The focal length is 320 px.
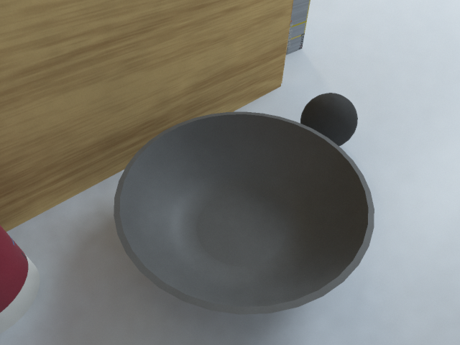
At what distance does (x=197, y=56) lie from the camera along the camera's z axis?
9.20 inches

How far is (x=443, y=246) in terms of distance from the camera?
0.201 meters

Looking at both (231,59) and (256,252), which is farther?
(231,59)

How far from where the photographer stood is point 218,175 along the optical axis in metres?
0.230

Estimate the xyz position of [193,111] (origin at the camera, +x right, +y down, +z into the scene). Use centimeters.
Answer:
(-2.9, -4.9, 26.2)

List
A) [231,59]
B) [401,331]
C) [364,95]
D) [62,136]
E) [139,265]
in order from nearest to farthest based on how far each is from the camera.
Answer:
[139,265] < [401,331] < [62,136] < [231,59] < [364,95]

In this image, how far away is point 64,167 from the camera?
8.24 inches

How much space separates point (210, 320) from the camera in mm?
169

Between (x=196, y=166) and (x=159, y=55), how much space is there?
77 millimetres

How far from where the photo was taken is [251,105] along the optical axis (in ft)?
1.001

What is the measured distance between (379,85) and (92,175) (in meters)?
0.286

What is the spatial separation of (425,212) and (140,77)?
8.28 inches

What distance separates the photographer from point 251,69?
28.3 centimetres

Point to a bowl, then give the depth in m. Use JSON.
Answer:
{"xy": [244, 213], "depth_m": 0.213}

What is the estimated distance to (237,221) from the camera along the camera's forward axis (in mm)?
208

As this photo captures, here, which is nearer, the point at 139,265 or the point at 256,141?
the point at 139,265

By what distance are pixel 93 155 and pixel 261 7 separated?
0.167 metres

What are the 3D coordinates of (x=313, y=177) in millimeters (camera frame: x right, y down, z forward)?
(55, 4, 213)
